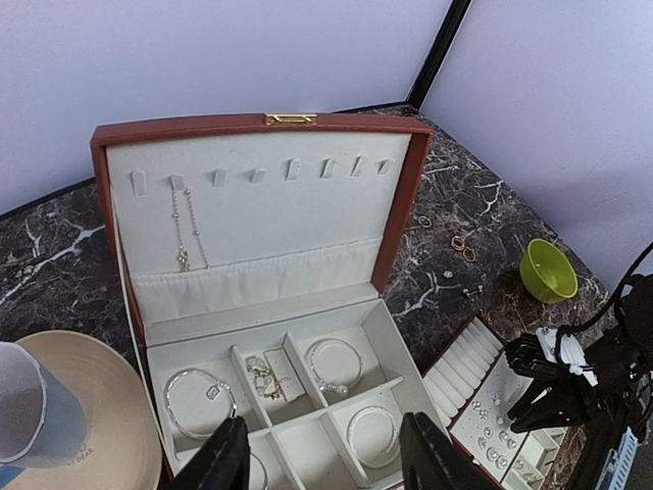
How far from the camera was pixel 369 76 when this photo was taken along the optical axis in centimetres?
68.4

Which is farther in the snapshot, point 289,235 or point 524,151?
point 524,151

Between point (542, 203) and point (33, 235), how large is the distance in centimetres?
95.3

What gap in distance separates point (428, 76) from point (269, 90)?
462 millimetres

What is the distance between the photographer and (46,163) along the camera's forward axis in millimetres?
362

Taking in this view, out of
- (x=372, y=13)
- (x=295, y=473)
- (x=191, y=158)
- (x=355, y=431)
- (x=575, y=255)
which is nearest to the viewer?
(x=191, y=158)

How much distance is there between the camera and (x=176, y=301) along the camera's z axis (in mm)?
263

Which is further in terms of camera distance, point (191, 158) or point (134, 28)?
point (134, 28)

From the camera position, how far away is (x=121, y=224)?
206 millimetres

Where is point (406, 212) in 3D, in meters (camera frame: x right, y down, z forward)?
(0.076, -0.029, 0.292)

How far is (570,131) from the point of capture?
1.916 feet

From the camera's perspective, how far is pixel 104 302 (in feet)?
1.05

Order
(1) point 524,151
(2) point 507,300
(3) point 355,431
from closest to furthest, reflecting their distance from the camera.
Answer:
(3) point 355,431
(2) point 507,300
(1) point 524,151

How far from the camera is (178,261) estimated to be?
0.797ft

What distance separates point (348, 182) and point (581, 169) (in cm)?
64.9

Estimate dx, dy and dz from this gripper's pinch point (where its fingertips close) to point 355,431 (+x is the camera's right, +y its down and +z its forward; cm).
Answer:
(3.4, 12.3, 21.1)

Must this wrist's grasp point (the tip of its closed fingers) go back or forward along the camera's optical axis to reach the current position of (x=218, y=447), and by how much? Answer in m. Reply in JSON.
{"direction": "back", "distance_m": 0.019}

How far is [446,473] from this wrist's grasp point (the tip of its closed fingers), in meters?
0.04

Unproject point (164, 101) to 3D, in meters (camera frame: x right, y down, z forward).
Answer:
(-0.216, -0.204, 0.434)

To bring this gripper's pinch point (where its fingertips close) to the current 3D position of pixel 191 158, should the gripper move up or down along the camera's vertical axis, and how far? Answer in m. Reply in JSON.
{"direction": "up", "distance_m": 0.108}

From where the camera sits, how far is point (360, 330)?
0.37m

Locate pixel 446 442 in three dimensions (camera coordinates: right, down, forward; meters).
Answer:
(0.031, 0.047, 0.071)

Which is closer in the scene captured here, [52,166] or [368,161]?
[368,161]

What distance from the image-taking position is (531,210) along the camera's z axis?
65.0cm

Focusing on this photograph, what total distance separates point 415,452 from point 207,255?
209 mm

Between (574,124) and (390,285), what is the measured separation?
565mm

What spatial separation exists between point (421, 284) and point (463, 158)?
0.39 meters
